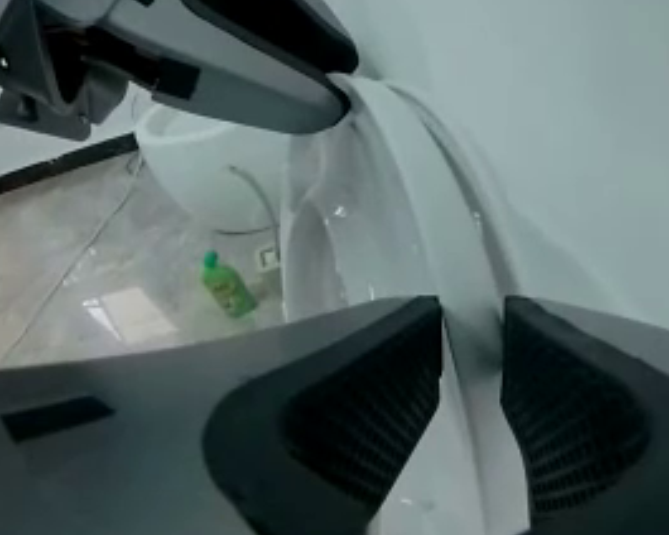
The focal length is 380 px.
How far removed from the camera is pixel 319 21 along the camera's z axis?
0.163 meters

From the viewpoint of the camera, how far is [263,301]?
1.132 meters

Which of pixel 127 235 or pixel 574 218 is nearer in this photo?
pixel 574 218

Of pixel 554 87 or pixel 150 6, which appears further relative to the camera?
pixel 554 87

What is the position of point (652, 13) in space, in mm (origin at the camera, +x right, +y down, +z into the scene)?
(271, -206, 203)

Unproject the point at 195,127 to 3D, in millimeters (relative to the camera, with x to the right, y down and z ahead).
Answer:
(-439, -392, 1156)

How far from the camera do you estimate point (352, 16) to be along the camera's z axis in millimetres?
1128

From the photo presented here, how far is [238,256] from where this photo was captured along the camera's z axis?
1261mm

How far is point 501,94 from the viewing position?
0.511 metres

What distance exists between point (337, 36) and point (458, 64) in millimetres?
547

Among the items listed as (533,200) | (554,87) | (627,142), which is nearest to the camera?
(627,142)

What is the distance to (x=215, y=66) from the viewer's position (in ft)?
0.416

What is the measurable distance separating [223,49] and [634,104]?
378 millimetres

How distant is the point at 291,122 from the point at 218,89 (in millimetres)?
34

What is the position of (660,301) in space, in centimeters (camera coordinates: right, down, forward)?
(37.9, 7.4, 37.5)

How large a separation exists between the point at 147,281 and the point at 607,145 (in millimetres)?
1319

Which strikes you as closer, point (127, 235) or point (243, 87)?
point (243, 87)

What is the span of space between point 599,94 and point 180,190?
43.17 inches

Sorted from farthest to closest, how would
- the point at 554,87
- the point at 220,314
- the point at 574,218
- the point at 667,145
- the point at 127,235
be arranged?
1. the point at 127,235
2. the point at 220,314
3. the point at 574,218
4. the point at 554,87
5. the point at 667,145

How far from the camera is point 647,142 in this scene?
287 millimetres

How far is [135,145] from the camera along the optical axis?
1763 millimetres

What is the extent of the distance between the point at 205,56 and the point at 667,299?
19.96 inches

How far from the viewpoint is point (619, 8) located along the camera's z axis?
233mm
